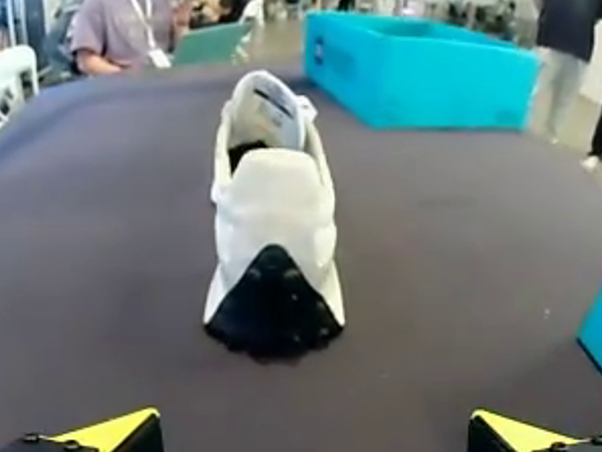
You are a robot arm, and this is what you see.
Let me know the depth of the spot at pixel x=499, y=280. Roughly 32.2 cm from the viewpoint.
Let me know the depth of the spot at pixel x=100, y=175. Roughly 47.1 cm from the viewpoint.
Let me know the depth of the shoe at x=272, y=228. Roughly 22.0 cm from the viewpoint.
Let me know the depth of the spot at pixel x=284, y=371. Roughly 24.6 cm from the viewpoint.
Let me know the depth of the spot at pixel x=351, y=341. Roughly 26.8 cm from the viewpoint.
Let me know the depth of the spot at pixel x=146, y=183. Roughly 45.0 cm from the viewpoint.
